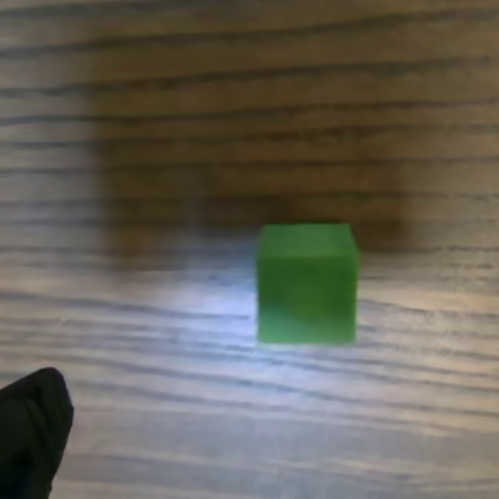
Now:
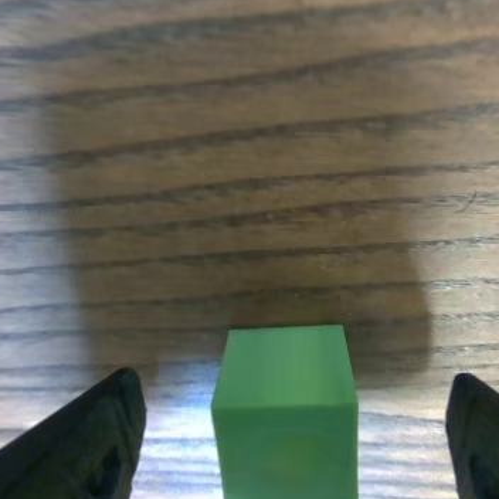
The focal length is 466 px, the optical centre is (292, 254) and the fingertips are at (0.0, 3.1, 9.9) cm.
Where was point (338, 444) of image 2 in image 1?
[341, 288]
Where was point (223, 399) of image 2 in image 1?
[266, 251]
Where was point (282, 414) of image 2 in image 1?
[303, 263]
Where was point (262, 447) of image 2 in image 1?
[288, 289]
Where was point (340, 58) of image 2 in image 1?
[352, 19]
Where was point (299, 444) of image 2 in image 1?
[314, 288]
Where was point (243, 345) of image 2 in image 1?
[275, 231]
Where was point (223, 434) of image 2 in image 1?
[260, 277]
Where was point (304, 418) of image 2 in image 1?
[318, 267]
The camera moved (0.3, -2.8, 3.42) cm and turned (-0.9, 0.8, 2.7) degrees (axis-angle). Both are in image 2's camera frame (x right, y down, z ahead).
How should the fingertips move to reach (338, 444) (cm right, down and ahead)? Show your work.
Same point in image 1: (341, 288)
Lens distortion: small
With the camera's turn undone = (341, 288) rotated by (0.9, -0.8, -2.7) degrees = (336, 278)
Shift in y = 278 - 444 = -166 px
Pixels from centre = 278 - 254 = 24 px
Depth = (focal length × move down - pixels from centre × move ahead) / shift = (466 × (-2.8) - 24 × 3.42) / (-166) = (-1304.8 - 82.08) / (-166) = -1386.88 / (-166) = 8.4 cm
Right of the camera = (x - centre x) × depth / focal length = (338 - 292) × 8.4 / 466 = 0.8 cm
Down from the camera = (y - centre y) × depth / focal length = (444 - 254) × 8.4 / 466 = 3.4 cm
Offset = (right, down, depth) - fingertips = (0.8, 3.4, 8.4) - (0.0, 3.1, 9.9) = (0.8, 0.3, -1.5) cm
Between the fingers? yes
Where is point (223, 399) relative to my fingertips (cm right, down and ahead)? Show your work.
Same point in image 1: (266, 251)
Lens distortion: small
With the camera's turn undone = (266, 251) rotated by (0.9, -0.8, -2.7) degrees = (259, 245)
Shift in y = 245 - 399 = -154 px
Pixels from centre = 245 - 254 = -9 px
Depth = (focal length × move down - pixels from centre × move ahead) / shift = (466 × (-2.8) - (-9) × 3.42) / (-154) = (-1304.8 - (-30.78)) / (-154) = -1274.02 / (-154) = 8.3 cm
Right of the camera = (x - centre x) × depth / focal length = (223 - 292) × 8.3 / 466 = -1.2 cm
Down from the camera = (y - centre y) × depth / focal length = (399 - 254) × 8.3 / 466 = 2.6 cm
Offset = (right, down, depth) - fingertips = (-1.2, 2.6, 8.3) - (0.0, 3.1, 9.9) = (-1.2, -0.5, -1.6) cm
Between the fingers? maybe
